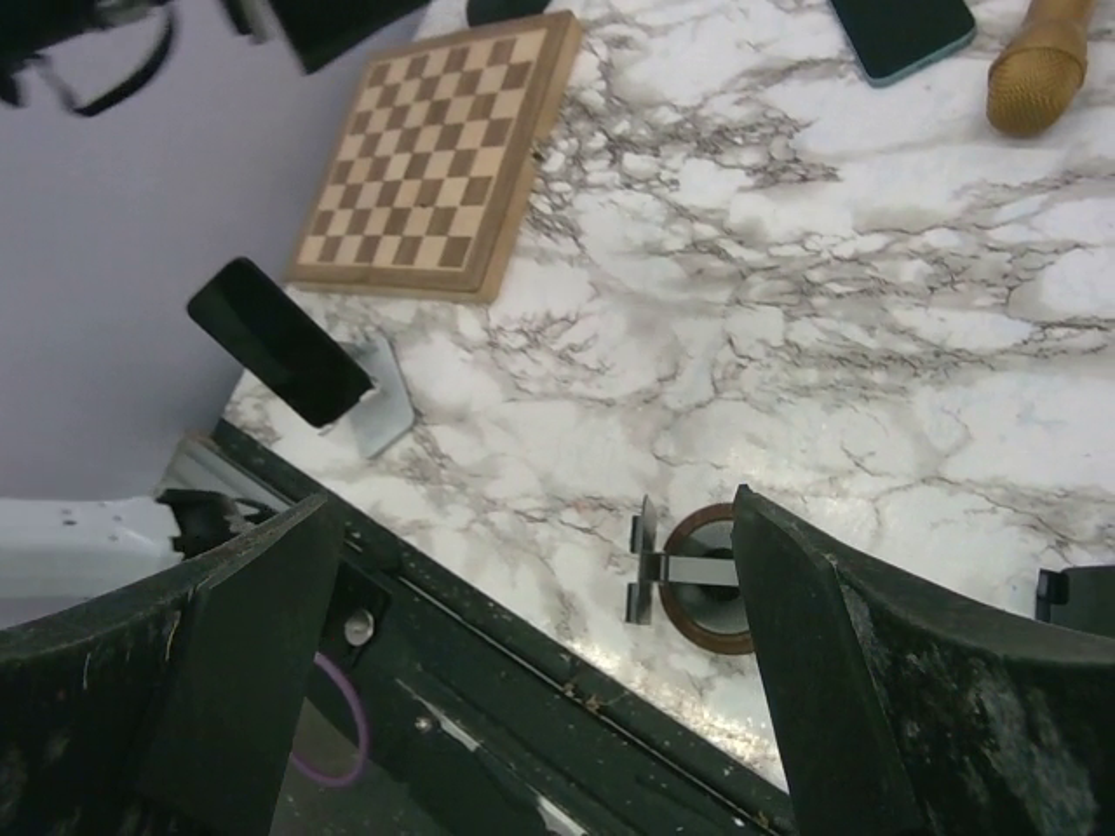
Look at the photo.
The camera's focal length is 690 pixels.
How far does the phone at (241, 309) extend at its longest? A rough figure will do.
14 centimeters
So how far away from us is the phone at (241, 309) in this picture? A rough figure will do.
53 centimeters
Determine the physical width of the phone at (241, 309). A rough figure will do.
6 centimeters
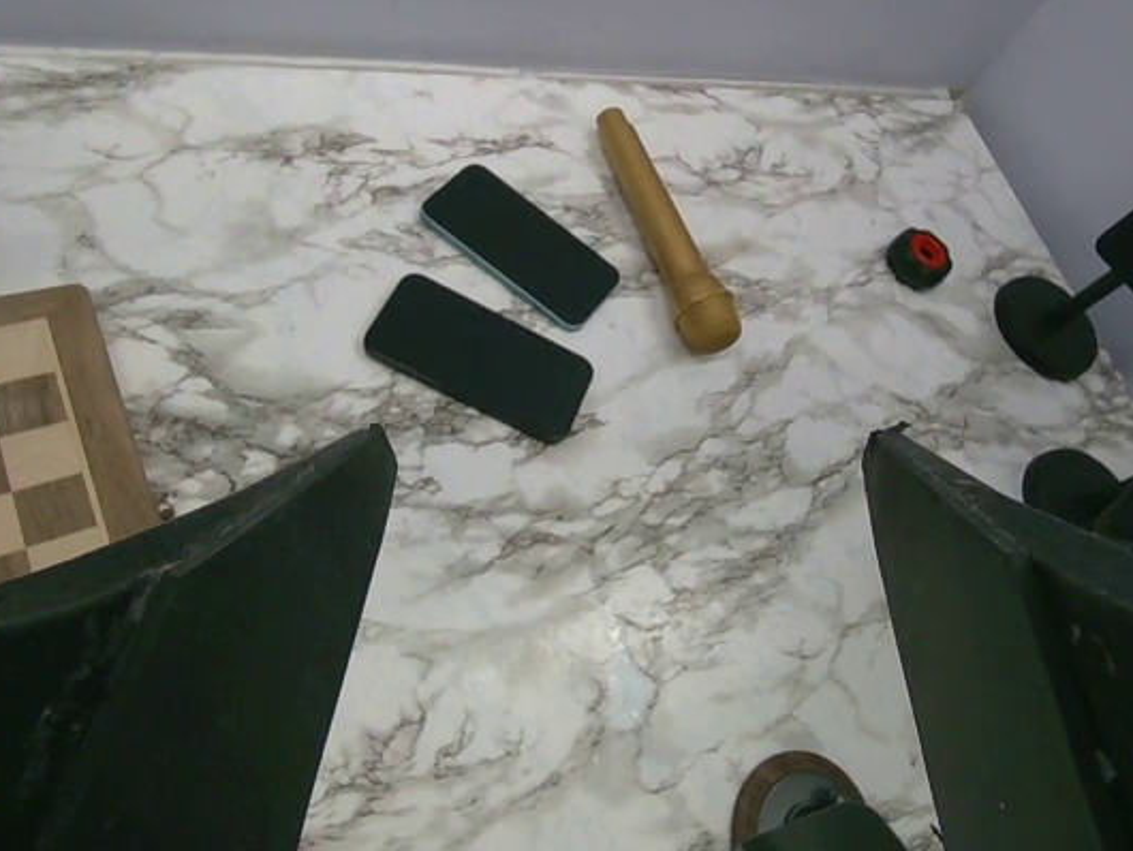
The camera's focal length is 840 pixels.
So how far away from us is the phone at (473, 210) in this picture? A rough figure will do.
62 centimeters
